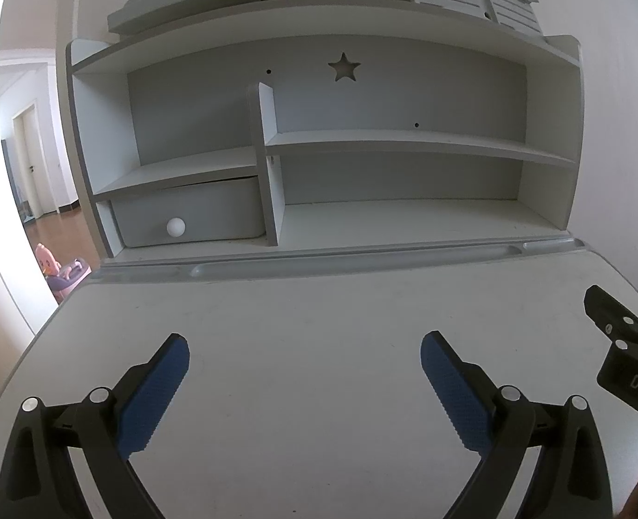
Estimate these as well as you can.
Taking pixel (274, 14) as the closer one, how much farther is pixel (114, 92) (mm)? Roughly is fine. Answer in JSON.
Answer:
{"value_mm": 71}
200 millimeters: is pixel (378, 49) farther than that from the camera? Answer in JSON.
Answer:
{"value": true}
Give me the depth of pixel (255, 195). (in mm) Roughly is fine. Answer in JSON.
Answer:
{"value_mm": 328}
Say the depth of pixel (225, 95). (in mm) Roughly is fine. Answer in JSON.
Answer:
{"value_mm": 370}
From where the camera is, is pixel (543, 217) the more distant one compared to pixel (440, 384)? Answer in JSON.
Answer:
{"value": true}
